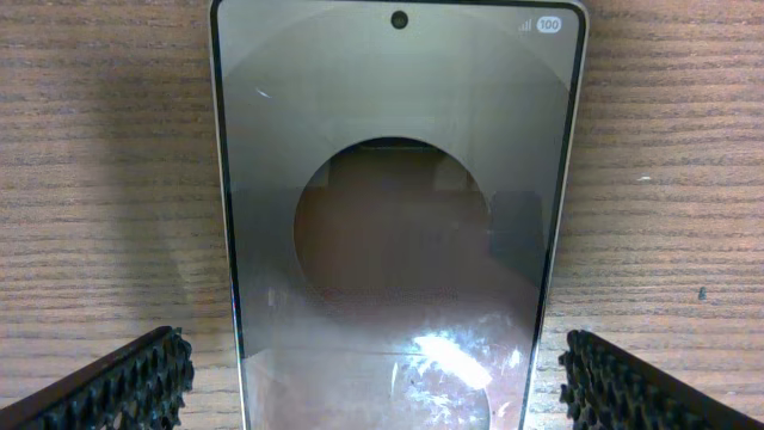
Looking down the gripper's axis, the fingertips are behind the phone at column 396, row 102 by 0.6in.
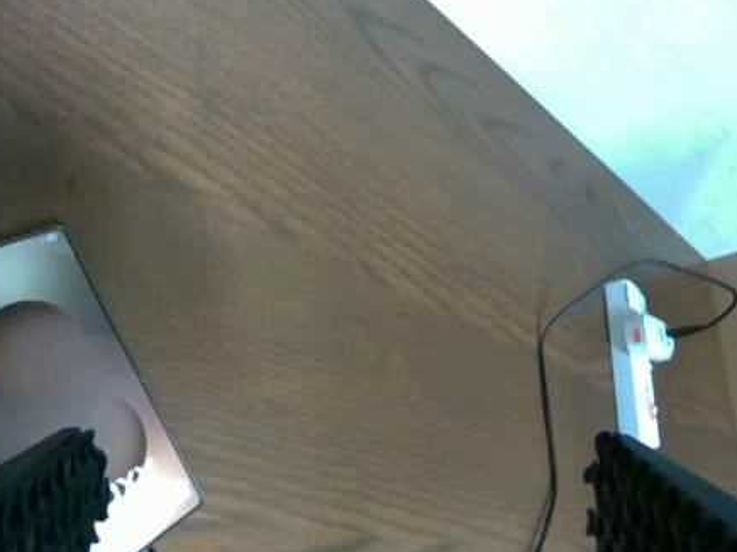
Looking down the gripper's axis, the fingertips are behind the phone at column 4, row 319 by 5.7in.
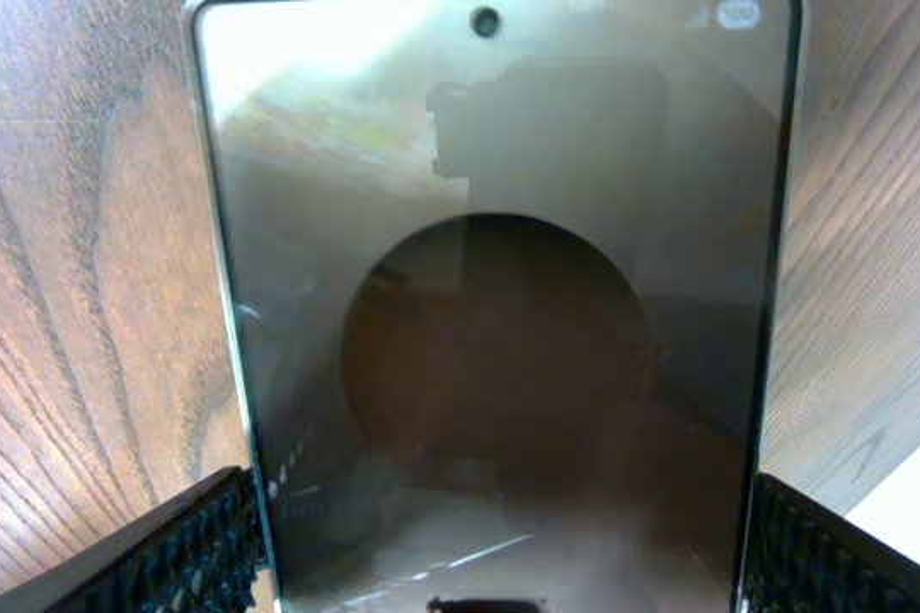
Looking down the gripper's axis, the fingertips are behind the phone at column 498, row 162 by 0.3in.
